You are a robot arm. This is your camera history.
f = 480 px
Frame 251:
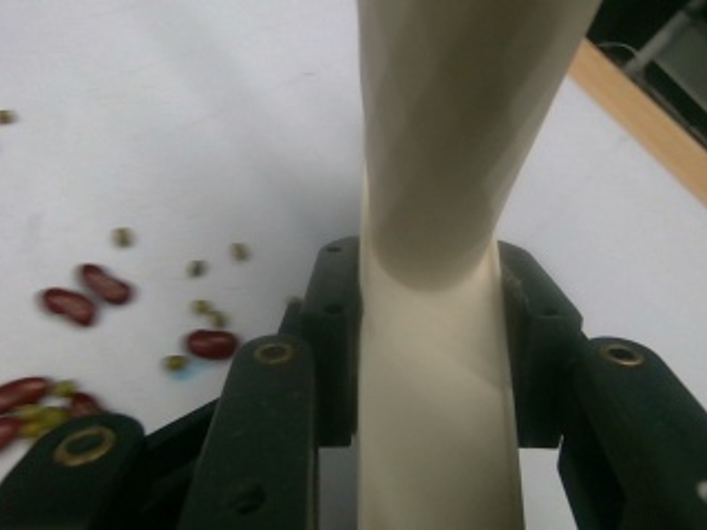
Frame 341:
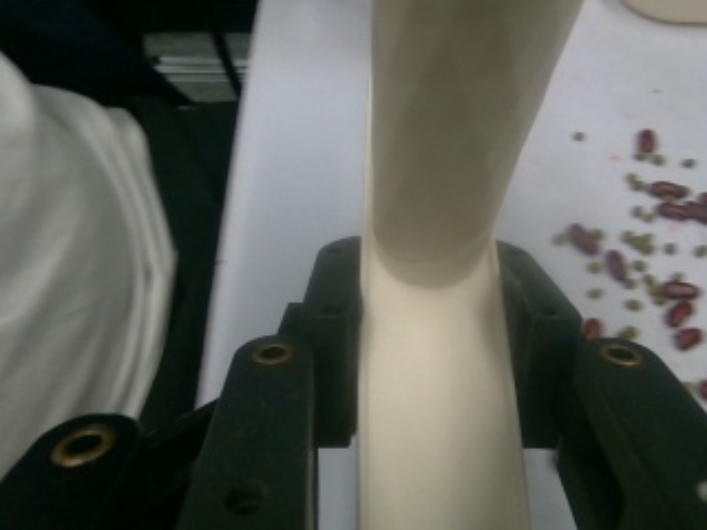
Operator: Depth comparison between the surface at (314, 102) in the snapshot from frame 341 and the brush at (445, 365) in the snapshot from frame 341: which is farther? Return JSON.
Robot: {"value": "surface at (314, 102) in the snapshot from frame 341"}
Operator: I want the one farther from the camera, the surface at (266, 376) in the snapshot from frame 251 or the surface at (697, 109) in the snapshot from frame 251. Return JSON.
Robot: {"value": "surface at (697, 109) in the snapshot from frame 251"}
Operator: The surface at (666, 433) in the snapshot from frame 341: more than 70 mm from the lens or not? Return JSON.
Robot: {"value": false}
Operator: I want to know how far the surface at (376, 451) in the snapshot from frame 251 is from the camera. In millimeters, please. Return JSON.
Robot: {"value_mm": 77}
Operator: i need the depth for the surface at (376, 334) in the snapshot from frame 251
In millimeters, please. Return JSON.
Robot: {"value_mm": 89}
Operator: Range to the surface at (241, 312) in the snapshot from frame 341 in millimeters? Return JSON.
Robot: {"value_mm": 184}
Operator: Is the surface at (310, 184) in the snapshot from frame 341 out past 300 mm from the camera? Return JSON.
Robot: {"value": false}
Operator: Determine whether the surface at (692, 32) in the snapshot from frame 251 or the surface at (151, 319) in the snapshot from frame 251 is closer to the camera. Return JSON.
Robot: {"value": "surface at (151, 319) in the snapshot from frame 251"}
